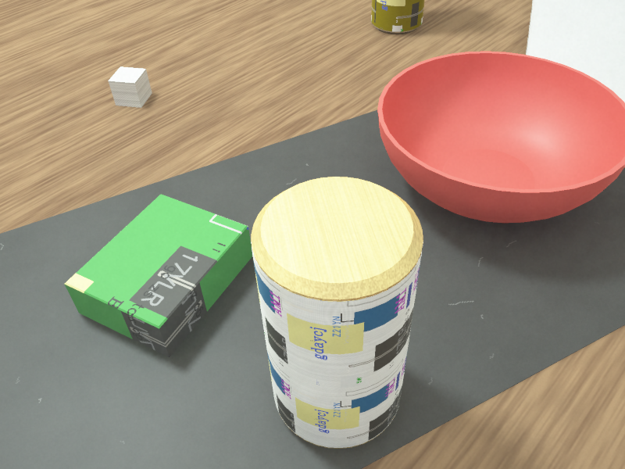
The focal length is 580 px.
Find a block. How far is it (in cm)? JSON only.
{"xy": [130, 87], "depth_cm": 49.9}
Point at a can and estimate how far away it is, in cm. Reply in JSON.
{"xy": [337, 305], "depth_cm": 20.4}
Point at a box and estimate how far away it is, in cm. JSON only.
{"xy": [162, 273], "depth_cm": 33.3}
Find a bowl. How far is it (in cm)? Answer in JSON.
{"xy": [502, 134], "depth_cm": 45.2}
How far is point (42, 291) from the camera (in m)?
0.364
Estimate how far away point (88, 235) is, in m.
0.398
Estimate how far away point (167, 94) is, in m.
0.526
